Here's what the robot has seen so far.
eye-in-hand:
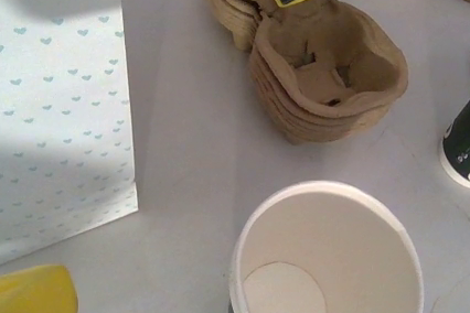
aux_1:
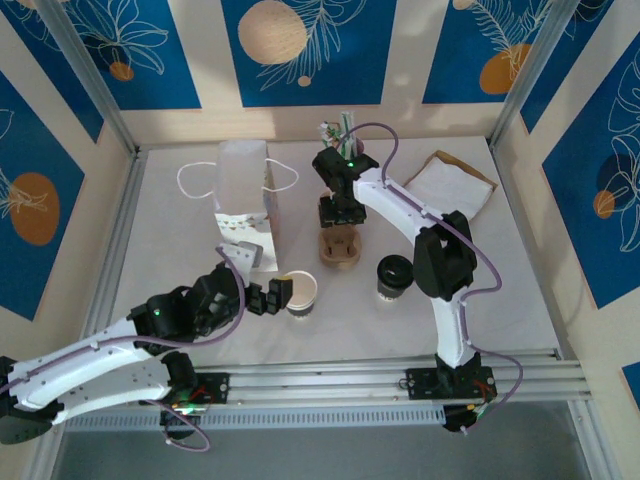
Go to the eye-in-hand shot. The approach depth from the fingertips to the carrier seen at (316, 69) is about 29 cm.
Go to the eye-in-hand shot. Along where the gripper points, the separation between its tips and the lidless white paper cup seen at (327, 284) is 14 cm.
